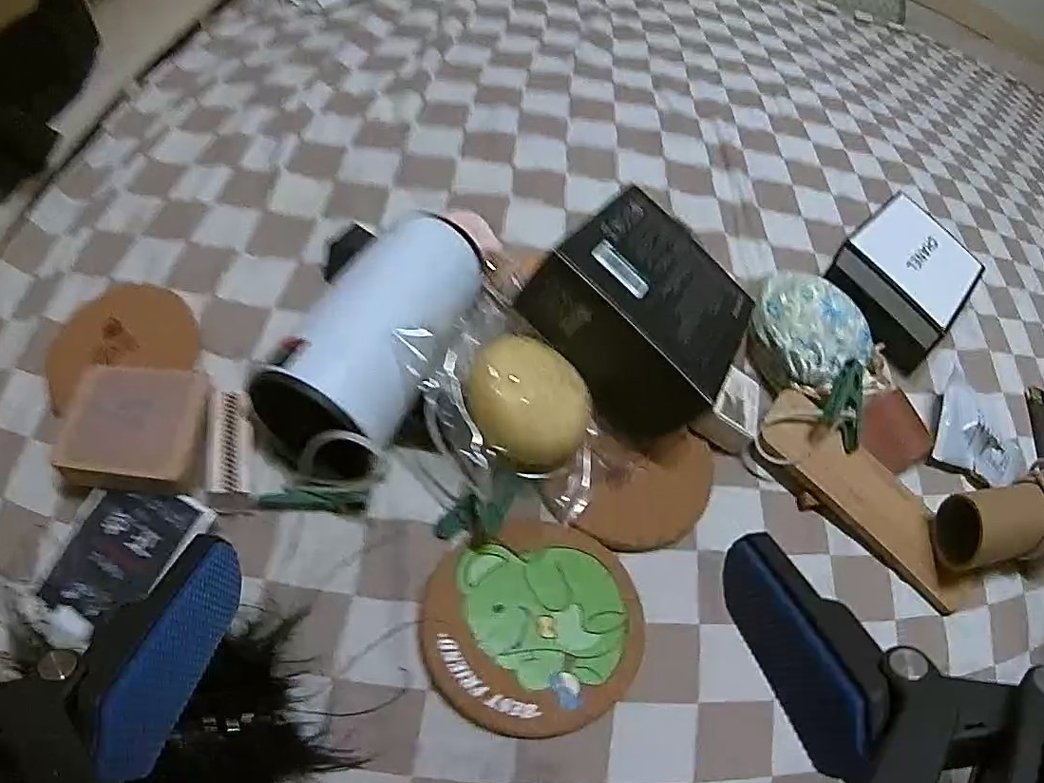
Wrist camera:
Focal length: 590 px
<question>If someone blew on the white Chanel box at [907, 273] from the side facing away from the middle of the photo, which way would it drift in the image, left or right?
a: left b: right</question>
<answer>a</answer>
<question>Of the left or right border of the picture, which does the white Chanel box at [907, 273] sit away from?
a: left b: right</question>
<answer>a</answer>
